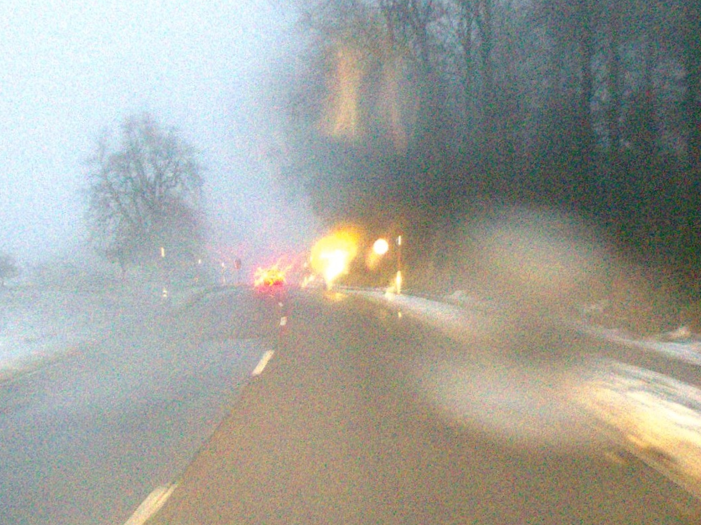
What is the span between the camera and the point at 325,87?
51818mm

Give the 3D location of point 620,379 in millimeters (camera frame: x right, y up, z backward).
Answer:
(3242, -1340, -12873)

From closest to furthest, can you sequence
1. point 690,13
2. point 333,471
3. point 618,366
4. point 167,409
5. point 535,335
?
point 333,471, point 167,409, point 618,366, point 690,13, point 535,335

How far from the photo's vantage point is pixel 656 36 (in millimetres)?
21919

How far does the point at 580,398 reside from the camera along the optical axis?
12.0m

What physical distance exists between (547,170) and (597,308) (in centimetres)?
1879

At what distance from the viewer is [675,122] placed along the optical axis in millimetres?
28514

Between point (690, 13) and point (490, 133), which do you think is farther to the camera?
point (490, 133)

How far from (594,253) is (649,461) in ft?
117

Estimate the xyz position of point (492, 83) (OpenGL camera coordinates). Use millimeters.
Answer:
(6417, 7677, -48524)

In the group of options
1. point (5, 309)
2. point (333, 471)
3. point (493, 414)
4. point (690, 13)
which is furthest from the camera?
point (5, 309)

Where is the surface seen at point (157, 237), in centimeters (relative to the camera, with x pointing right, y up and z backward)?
(-723, 91, -4073)

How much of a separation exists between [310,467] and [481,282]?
3559 centimetres

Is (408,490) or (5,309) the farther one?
(5,309)

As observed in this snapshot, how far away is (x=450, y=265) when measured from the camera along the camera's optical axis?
169 feet

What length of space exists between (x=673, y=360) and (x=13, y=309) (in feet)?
85.7

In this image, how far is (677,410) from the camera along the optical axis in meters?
9.98

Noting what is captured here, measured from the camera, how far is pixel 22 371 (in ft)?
54.9

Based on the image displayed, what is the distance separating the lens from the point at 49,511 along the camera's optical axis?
6.83 m

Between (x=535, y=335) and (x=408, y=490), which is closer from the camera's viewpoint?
(x=408, y=490)

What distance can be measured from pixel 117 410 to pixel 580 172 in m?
32.2

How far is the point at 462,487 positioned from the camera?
7388mm

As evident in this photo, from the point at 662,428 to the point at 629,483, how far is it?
2.21m
